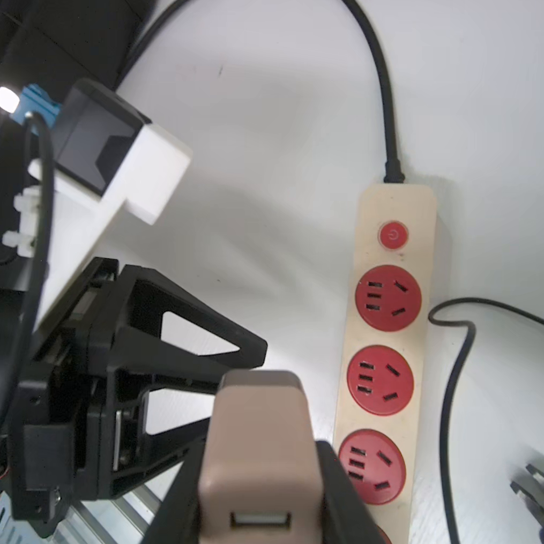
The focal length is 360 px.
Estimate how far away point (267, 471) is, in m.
0.074
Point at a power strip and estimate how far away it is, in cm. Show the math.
Location: (392, 275)
Edge pixels: (341, 368), (422, 375)
Span in pixels = sqrt((422 - 341)**2 + (375 - 368)**2) = 81 px
Actual span ~ 4.6 cm
Distance from the camera = focal length * actual span / span in pixels = 360 * 4.6 / 81 = 20.4 cm
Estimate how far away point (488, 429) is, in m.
0.216
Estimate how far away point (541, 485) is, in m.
0.202
